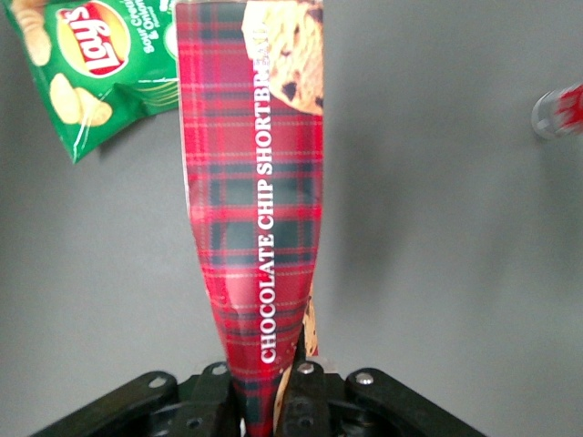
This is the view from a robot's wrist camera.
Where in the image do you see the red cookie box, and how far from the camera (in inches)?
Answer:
(260,209), 4 inches
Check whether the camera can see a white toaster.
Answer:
no
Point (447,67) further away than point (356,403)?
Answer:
yes
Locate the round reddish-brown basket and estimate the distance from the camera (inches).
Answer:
round reddish-brown basket not visible
